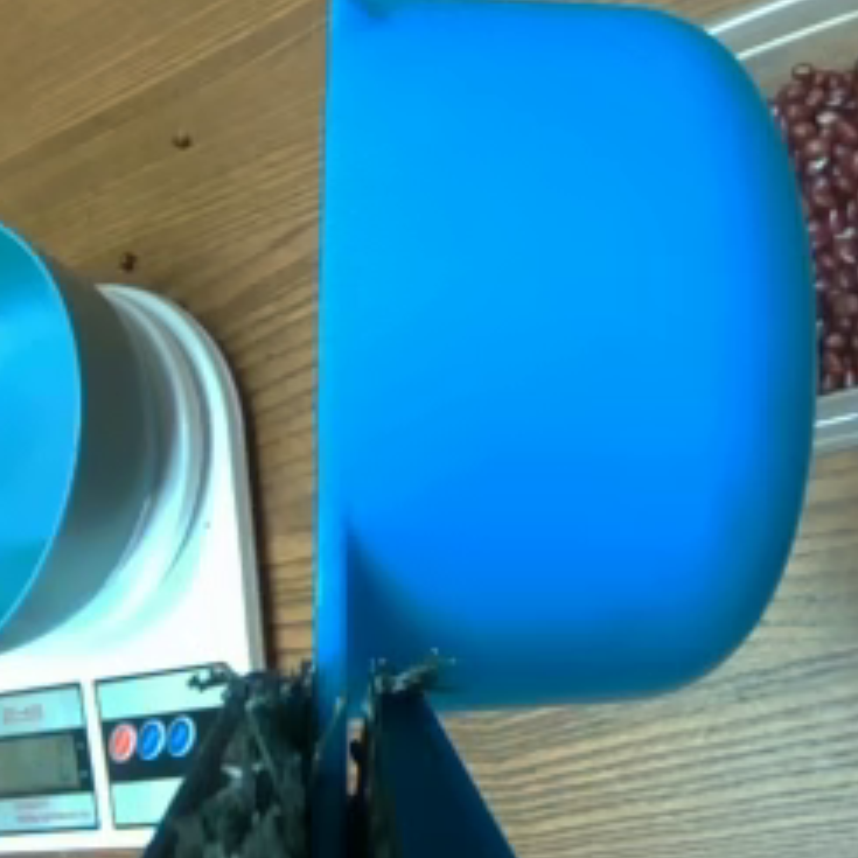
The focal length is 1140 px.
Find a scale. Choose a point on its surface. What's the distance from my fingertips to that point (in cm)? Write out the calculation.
Where the fingertips would meet: pixel (355, 738), depth ~ 9.5 cm
Scale: pixel (92, 705), depth ~ 43.7 cm
Ahead = object depth - fingertip depth = 43.7 - 9.5 = 34.2 cm
Right of the fingertips ~ -10.2 cm
Down from the fingertips ~ 11.4 cm
Straight-line distance = sqrt(ahead**2 + right**2 + down**2) = sqrt(34.2**2 + (-10.2)**2 + 11.4**2) = 37.5 cm
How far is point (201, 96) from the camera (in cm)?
50.3
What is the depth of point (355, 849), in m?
0.073
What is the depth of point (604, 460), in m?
0.088
